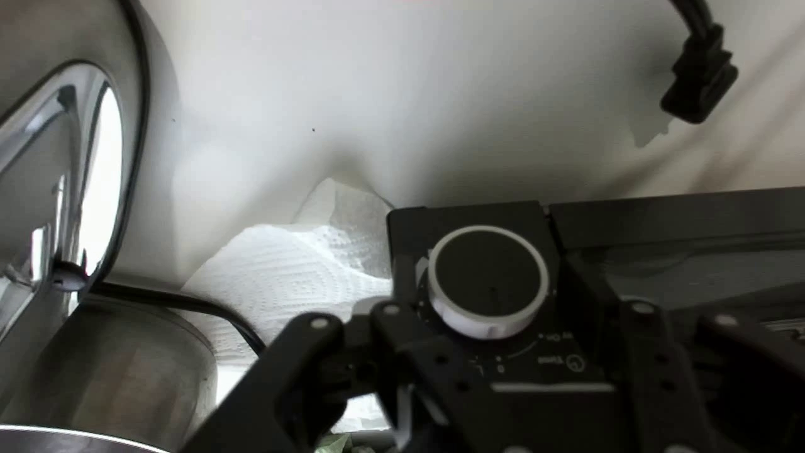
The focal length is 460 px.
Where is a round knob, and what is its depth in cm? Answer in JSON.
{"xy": [487, 269], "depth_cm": 15.9}
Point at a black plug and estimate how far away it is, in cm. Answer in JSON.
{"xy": [705, 71], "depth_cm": 16.4}
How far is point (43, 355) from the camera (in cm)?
22.1
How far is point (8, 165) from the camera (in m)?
0.102
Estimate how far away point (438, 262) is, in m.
0.162
